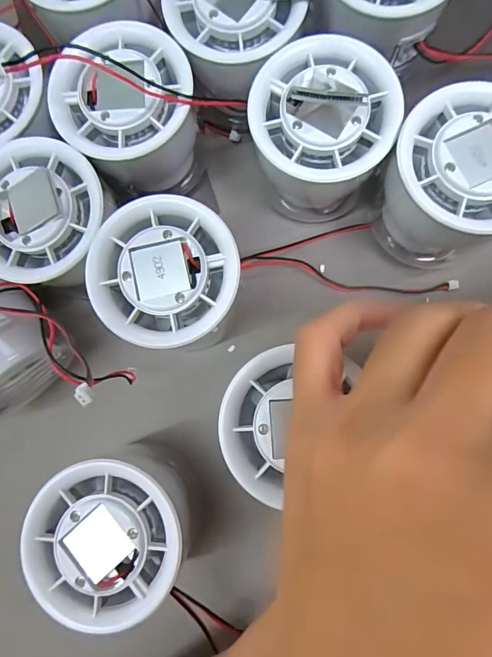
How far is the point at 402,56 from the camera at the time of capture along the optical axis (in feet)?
0.618

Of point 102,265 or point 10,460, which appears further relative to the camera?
point 10,460

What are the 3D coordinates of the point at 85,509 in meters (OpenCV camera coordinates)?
(-0.058, 0.065, 0.149)

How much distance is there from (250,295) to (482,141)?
4.43 inches

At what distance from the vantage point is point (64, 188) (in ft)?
0.528

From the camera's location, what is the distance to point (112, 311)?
0.158 metres

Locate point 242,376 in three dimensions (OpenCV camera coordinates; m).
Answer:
(-0.001, 0.017, 0.149)

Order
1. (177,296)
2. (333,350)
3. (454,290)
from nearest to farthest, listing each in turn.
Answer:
(333,350) < (177,296) < (454,290)

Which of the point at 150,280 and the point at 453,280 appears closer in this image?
the point at 150,280

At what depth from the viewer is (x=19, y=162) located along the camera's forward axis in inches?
6.60

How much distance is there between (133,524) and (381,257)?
15.8 cm

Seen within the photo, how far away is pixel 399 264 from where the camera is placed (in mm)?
202

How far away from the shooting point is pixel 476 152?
5.94 inches

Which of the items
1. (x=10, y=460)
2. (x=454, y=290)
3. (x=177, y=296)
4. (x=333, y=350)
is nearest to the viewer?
(x=333, y=350)

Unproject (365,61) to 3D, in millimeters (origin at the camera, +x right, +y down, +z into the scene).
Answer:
(46, -103, 160)

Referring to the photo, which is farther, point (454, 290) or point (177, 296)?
point (454, 290)

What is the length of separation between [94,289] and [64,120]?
72 millimetres

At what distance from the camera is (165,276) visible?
0.509 feet

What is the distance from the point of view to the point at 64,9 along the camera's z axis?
172mm

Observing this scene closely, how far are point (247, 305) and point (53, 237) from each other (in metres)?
0.091

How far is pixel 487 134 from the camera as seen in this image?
5.96 inches

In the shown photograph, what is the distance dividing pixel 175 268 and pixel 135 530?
0.311 feet

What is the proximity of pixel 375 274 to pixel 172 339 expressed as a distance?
0.355ft
